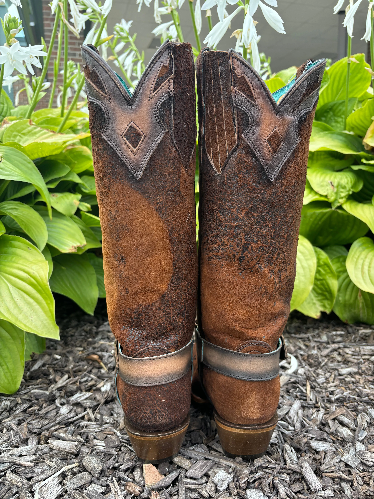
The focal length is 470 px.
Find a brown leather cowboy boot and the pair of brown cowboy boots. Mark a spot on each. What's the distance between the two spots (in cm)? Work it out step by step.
Brown leather cowboy boot: pixel (147, 238), depth: about 45.1 cm
Pair of brown cowboy boots: pixel (225, 238), depth: about 46.6 cm
Difference in the image plane: about 7.6 cm
Depth difference = 46.6 - 45.1 = 1.5 cm
Straight-line distance = sqrt(difference in the image plane^2 + depth difference^2) = sqrt(7.6^2 + 1.5^2) = 7.7 cm
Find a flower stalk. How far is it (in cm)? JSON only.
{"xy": [44, 66], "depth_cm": 74.4}
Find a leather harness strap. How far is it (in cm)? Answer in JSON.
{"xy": [240, 361], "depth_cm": 47.5}
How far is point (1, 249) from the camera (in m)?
0.665
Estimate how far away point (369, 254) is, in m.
0.837
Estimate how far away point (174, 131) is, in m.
0.440
